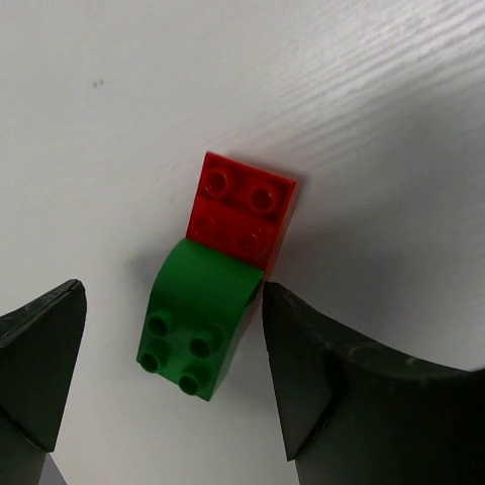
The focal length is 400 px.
[INFO] required lateral move for the red brick at <243, 210>: right
[INFO] remaining TCP advance to the red brick at <243, 210> (centimeters): 1.0
[INFO] the green brick at <197, 327> depth (from camera) (centimeters): 13.1
[INFO] the green brick at <197, 327> horizontal offset from tool tip (centimeters; use signs: + is right): 0.9
